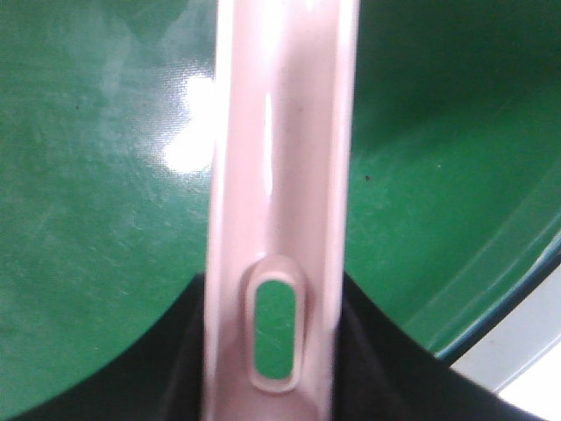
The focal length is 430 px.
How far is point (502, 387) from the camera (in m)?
0.194
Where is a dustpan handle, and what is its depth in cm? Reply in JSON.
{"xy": [285, 52], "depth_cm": 11.5}
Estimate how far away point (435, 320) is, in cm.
23.1
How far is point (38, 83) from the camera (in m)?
0.206
